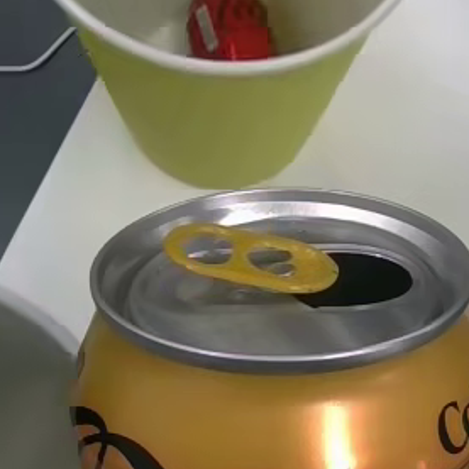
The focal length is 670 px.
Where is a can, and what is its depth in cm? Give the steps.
Position in the image: (226, 21)
Opposite edges: (188, 22), (266, 22)
Span in pixels = 266 − 188 = 78 px
True span ≈ 6.1 cm
Depth = focal length × true span / span in pixels = 670 × 6.1 / 78 = 52.4 cm
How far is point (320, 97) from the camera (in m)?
0.42
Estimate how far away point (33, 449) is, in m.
0.46
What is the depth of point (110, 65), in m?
0.34
